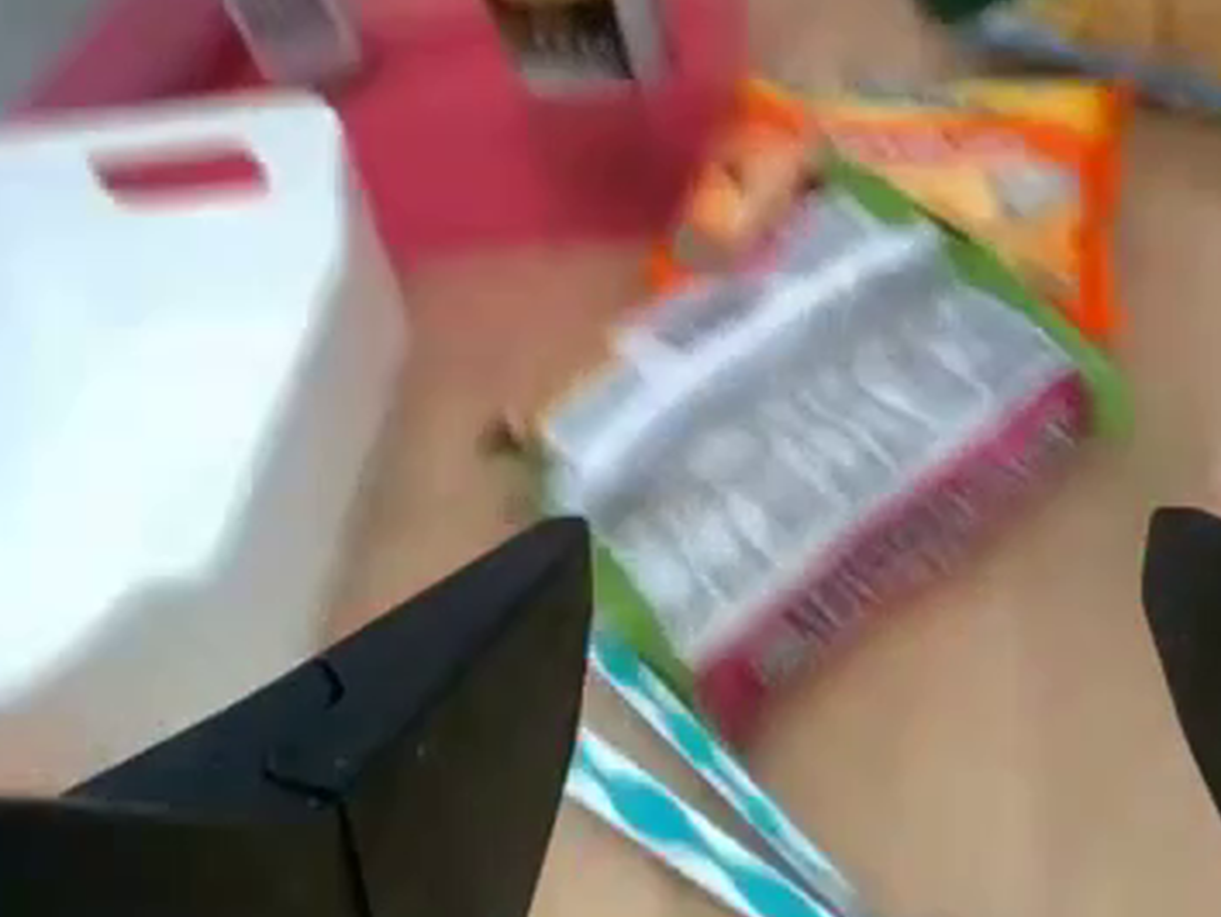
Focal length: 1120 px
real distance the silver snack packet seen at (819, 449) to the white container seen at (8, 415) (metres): 0.270
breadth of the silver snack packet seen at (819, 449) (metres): 0.120
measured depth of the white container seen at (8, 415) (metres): 0.356
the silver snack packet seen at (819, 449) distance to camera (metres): 0.266
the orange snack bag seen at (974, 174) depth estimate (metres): 0.334
